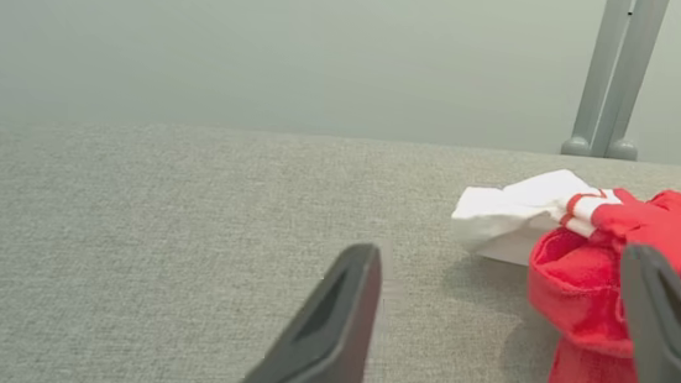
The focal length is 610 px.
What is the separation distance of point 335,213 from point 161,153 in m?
0.124

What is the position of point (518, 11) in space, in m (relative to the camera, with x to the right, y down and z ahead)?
(0.200, -0.206, 0.670)

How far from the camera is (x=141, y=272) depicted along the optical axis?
0.955 ft

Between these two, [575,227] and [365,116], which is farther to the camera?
[365,116]

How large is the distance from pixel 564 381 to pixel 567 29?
0.565m

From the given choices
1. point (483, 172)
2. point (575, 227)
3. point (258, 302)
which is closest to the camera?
point (575, 227)

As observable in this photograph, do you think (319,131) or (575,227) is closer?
(575,227)

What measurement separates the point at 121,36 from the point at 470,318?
0.577 m

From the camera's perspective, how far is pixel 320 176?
1.234 ft

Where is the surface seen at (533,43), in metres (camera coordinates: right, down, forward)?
(0.224, -0.175, 0.686)

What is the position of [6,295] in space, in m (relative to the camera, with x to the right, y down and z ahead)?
(-0.135, 0.044, 0.278)

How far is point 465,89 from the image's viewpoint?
28.34 inches

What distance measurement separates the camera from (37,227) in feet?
1.054

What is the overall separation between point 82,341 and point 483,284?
17.0cm

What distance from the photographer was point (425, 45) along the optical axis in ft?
2.289

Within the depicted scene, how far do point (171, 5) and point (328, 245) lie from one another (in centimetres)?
47.5

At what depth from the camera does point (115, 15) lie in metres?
0.704

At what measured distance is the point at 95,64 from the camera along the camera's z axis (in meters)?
0.731

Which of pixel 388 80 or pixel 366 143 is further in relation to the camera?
pixel 388 80

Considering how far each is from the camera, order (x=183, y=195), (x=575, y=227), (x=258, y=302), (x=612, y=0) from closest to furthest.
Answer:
(x=575, y=227)
(x=258, y=302)
(x=183, y=195)
(x=612, y=0)

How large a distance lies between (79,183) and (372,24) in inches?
16.37

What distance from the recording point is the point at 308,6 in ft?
2.250

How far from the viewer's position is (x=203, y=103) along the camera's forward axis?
2.453 feet
